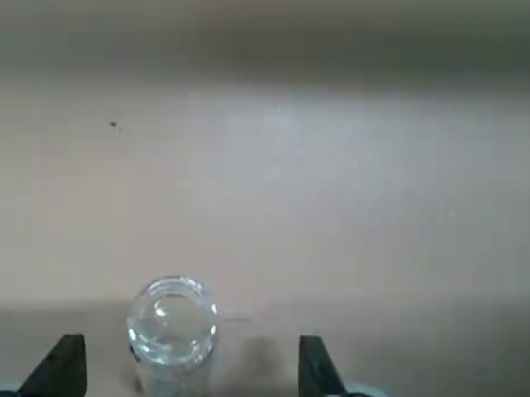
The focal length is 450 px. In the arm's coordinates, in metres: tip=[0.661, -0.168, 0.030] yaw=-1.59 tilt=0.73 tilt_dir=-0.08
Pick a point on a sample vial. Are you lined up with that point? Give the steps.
Sample vial: pixel (176, 352)
Going straight down, the gripper lands at: (194, 348)
Offset right in the image ~ -0.005 m
Offset up in the image ~ -0.008 m
Image right, in the arm's axes = (cos(yaw), sin(yaw)) = (cos(-1.59), sin(-1.59)) = (-0.019, -1.000)
Image up, in the arm's axes = (-sin(yaw), cos(yaw)) = (1.000, -0.019)
Move = offset right * image right + offset up * image up = -0.005 * (-0.019, -1.000) + (-0.008) * (1.000, -0.019) = (-0.008, 0.005) m
New position = tip + move = (0.661, -0.168) + (-0.008, 0.005) = (0.653, -0.163) m
Length of the move = sqrt((-0.008)**2 + 0.005**2) = 0.009 m
Lined up (within 0.02 m)? 0.009 < 0.02, so yes
